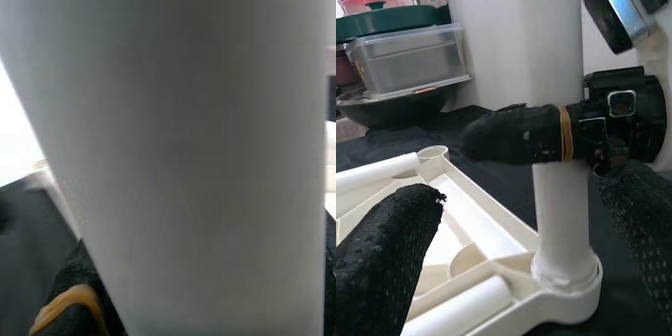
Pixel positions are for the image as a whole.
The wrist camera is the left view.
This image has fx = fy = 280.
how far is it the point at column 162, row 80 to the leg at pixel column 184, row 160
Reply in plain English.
My estimate is 1.4 centimetres.
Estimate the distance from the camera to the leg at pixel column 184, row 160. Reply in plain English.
About 4.9 centimetres from the camera.
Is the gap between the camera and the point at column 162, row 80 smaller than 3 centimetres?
no
